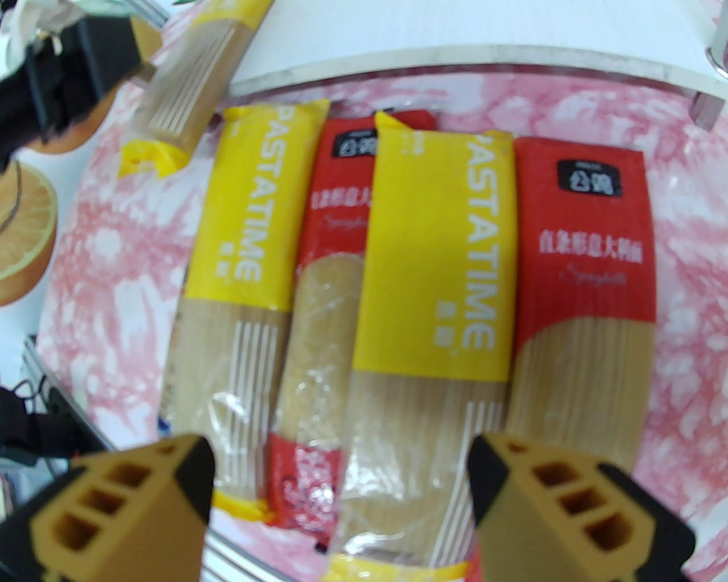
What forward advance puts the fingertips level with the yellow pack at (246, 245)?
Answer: 158 mm forward.
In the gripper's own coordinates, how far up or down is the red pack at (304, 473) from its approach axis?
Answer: 103 mm down.
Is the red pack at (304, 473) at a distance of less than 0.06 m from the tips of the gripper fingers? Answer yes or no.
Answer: no
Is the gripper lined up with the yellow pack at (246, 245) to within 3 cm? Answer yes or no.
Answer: no
